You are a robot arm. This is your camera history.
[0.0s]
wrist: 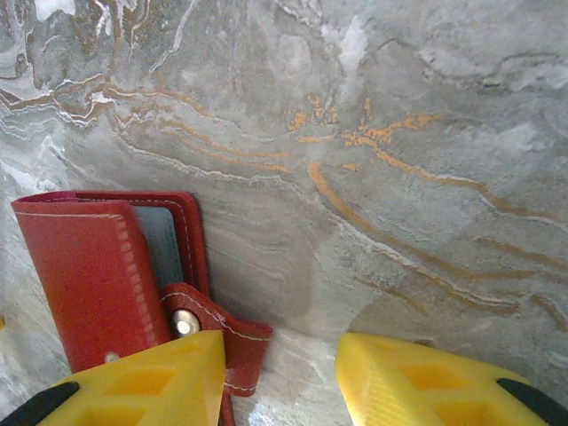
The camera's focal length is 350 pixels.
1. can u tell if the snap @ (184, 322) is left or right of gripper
Left.
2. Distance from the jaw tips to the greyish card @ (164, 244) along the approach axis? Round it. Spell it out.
Two centimetres.
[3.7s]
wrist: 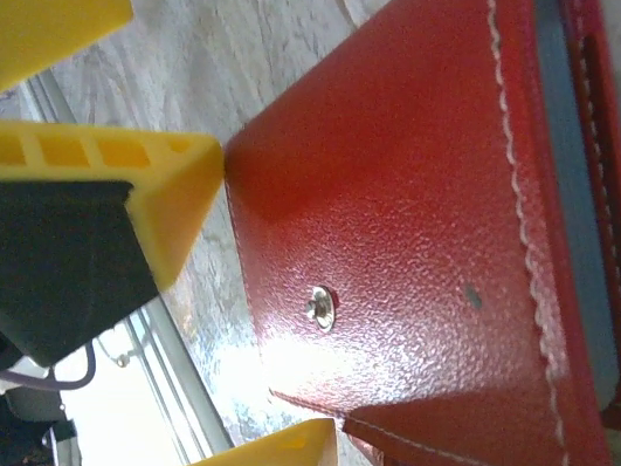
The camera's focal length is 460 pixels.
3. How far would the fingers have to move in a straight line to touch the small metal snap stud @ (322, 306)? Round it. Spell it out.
Three centimetres.
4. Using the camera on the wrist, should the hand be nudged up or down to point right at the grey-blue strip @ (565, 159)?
Up.
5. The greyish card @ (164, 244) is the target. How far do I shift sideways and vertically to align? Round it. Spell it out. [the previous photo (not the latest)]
Left by four centimetres / up by two centimetres.
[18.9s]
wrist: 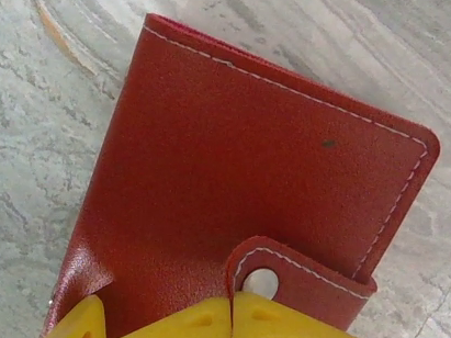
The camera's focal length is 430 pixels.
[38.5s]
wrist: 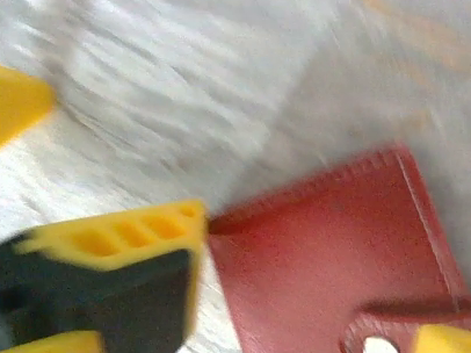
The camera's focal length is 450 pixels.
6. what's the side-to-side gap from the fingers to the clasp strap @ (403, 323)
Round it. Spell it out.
Right by four centimetres.
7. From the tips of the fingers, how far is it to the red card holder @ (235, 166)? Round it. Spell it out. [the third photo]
Three centimetres.
